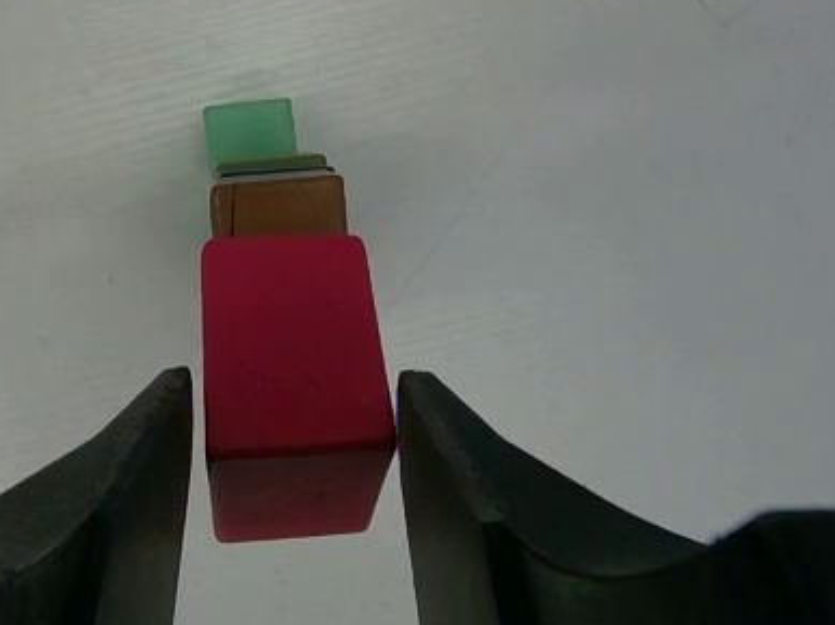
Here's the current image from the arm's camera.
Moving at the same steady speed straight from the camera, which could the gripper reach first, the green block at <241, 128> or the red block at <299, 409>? the red block
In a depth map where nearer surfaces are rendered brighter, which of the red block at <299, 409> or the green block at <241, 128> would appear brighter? the red block
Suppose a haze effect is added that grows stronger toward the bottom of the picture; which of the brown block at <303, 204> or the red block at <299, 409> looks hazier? the red block
